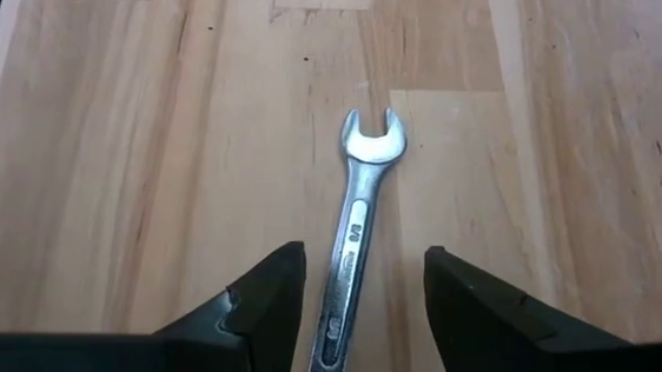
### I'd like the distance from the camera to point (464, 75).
Roughly 5.6 inches from the viewpoint.

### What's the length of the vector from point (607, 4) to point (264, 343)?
It comes to 7.4 inches.

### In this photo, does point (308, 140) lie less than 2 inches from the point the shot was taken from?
no

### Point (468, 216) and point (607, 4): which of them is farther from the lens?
The more distant is point (607, 4).

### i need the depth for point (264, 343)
It's 2.5 inches away.

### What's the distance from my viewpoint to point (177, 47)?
Point (177, 47) sits about 5.3 inches away.

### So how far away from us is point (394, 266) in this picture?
I'd estimate 4.6 inches.

